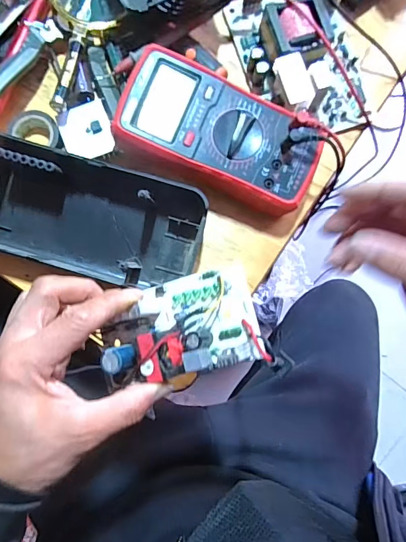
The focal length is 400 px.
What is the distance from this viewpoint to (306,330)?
2.011ft

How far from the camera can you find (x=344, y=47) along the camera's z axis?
42.9 cm

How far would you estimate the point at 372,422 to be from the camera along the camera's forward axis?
0.548m

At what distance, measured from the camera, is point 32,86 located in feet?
1.341

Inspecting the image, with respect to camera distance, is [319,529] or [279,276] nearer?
[319,529]

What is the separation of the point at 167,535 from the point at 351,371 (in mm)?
329

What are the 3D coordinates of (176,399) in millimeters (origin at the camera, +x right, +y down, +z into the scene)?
(-61, 290, 868)

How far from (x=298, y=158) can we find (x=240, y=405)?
1.028ft

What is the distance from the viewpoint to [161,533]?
0.366 meters

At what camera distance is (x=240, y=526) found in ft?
1.150

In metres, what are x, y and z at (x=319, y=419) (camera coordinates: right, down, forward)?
(0.150, 0.195, 0.519)

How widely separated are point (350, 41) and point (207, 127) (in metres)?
0.191

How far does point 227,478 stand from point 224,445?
3.6cm

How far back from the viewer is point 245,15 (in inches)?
16.83

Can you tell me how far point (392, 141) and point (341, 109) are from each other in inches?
29.45

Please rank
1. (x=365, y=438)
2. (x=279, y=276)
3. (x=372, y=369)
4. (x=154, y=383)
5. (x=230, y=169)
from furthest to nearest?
(x=279, y=276) → (x=372, y=369) → (x=365, y=438) → (x=230, y=169) → (x=154, y=383)

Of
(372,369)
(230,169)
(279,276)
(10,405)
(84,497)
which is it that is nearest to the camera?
(10,405)

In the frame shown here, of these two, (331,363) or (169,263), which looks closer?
(169,263)

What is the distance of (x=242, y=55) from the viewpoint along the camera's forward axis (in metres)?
0.424

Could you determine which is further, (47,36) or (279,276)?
(279,276)

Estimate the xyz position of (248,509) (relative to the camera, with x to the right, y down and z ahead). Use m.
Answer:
(0.042, 0.224, 0.363)

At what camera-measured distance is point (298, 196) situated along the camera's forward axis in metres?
0.370
